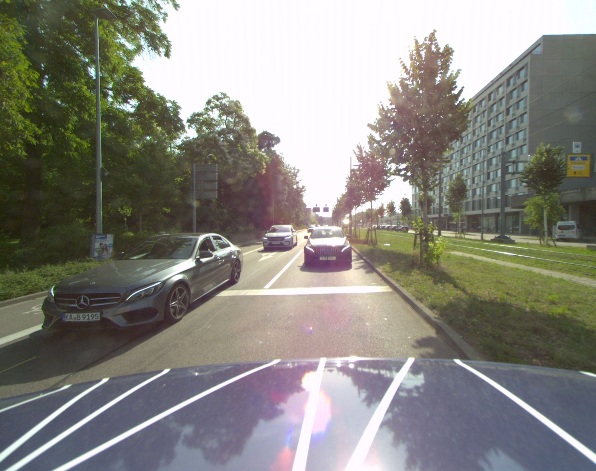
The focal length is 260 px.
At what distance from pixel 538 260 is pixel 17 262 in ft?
63.5

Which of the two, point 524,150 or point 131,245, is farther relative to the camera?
point 524,150

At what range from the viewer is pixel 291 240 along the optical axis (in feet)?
55.4

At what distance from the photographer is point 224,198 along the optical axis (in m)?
30.2

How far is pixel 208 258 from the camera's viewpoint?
20.6ft

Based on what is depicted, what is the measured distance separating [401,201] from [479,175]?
2604 cm

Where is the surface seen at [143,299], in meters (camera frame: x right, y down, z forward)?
(-2.27, 0.94, 4.16)

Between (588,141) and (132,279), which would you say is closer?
(132,279)

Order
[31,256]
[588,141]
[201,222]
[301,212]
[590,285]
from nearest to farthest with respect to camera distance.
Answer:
[590,285] → [31,256] → [201,222] → [588,141] → [301,212]

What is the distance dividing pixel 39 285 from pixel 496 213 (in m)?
67.0

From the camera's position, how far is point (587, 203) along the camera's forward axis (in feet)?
109

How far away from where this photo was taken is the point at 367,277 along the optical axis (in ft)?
26.4

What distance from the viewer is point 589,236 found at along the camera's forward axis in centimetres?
3323

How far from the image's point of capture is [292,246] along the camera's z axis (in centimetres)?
1714

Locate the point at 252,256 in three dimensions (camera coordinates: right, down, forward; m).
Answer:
(-2.40, 1.14, 14.73)

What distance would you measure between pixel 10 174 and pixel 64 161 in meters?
30.3

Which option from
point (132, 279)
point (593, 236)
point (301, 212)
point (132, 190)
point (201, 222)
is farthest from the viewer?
point (301, 212)

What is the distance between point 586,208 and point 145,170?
6090cm

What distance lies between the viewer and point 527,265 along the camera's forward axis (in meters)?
9.54

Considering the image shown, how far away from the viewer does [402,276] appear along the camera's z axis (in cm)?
747

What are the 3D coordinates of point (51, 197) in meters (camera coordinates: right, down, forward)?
(-22.86, -3.59, 26.81)

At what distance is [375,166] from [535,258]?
31.8 ft

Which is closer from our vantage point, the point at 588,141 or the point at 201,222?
the point at 201,222
